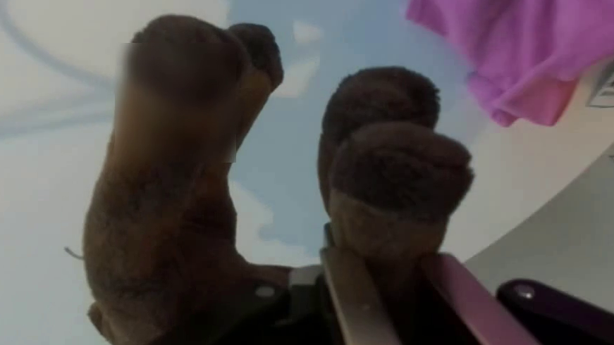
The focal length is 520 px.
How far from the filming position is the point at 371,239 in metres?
0.115

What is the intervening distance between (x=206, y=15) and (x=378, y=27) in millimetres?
111

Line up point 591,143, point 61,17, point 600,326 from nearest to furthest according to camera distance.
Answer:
point 600,326
point 61,17
point 591,143

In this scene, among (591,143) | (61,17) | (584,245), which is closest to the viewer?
(61,17)

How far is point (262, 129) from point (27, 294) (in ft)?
0.944

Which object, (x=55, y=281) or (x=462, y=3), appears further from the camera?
(x=55, y=281)

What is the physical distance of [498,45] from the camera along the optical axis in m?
0.357

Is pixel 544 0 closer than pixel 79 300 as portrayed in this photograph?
Yes

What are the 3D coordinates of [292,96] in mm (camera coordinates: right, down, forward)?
(-11, -54, 369)

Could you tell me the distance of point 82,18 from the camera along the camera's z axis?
30.1 cm

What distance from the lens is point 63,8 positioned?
0.969 feet

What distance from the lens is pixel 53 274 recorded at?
45.4 cm

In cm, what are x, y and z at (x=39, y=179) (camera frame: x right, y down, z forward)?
(-20.4, 0.6, 37.9)

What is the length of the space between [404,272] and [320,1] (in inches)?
9.56

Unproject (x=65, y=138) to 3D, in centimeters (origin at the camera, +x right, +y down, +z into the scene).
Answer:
(-17.2, -2.5, 35.8)

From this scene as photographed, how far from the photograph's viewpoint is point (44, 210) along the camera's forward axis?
0.399 metres

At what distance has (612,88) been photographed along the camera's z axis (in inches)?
17.44

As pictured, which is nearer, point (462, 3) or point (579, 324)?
point (579, 324)

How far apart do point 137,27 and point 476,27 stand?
0.703 ft

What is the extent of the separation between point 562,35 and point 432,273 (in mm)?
245

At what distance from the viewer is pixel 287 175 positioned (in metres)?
0.421

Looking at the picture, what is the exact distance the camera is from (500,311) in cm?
10.7

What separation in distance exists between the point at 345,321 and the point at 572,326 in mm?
51
